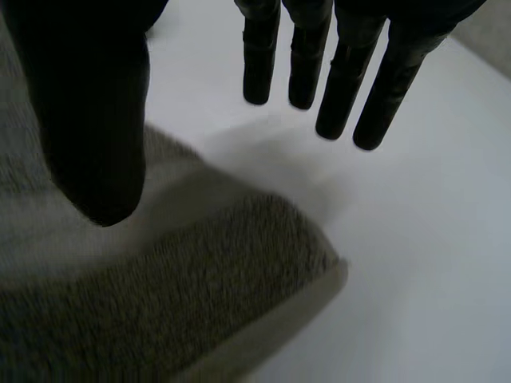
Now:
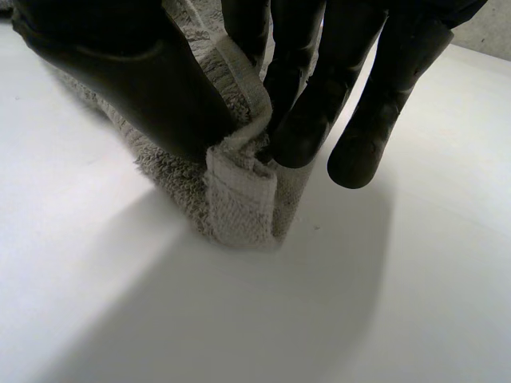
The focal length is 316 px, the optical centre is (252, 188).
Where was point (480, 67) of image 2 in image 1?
out of view
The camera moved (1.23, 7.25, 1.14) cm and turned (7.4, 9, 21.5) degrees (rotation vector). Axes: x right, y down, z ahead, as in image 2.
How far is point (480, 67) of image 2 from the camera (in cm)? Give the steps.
In image 1: out of view, so can't triangulate
Depth: about 44.3 cm
